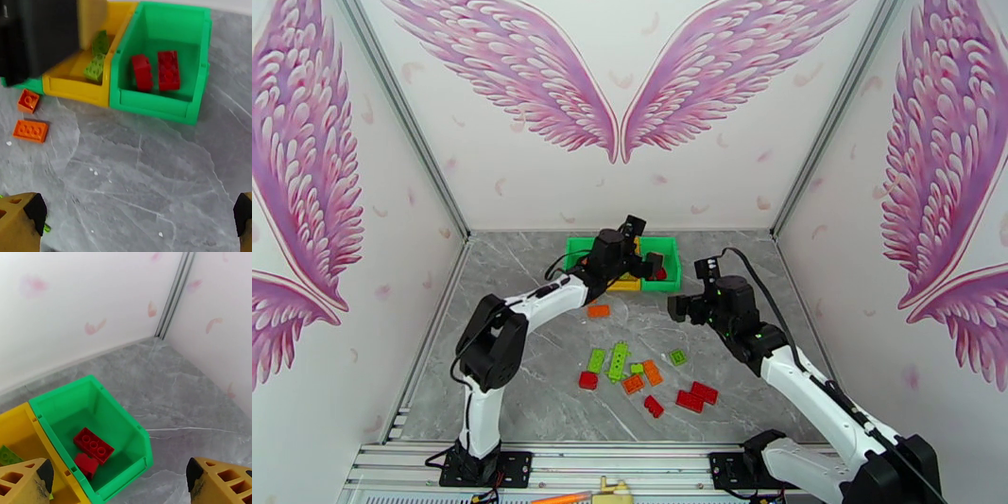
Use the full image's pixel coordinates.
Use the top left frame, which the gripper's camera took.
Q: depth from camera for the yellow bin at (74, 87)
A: about 0.321 meters
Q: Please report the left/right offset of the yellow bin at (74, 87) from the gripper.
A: left by 0.096 meters
